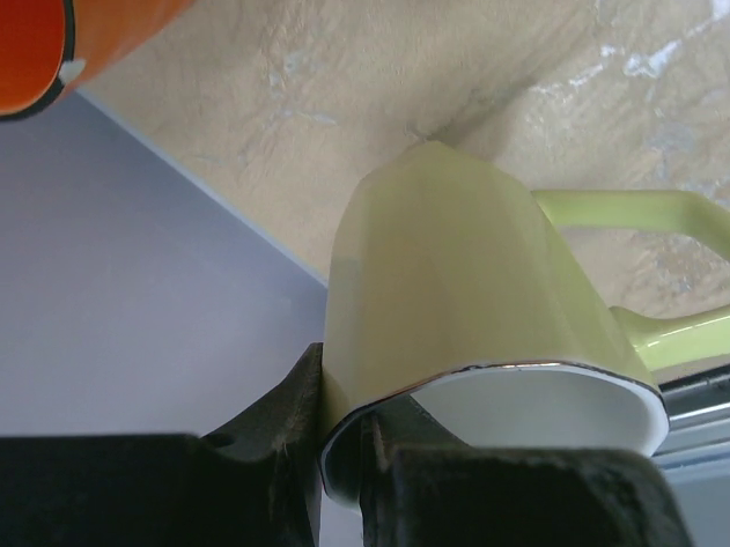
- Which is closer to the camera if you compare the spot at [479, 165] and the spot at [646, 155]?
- the spot at [479, 165]
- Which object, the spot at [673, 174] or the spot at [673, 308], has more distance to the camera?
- the spot at [673, 308]
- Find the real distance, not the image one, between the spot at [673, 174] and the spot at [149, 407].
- approximately 0.263 m
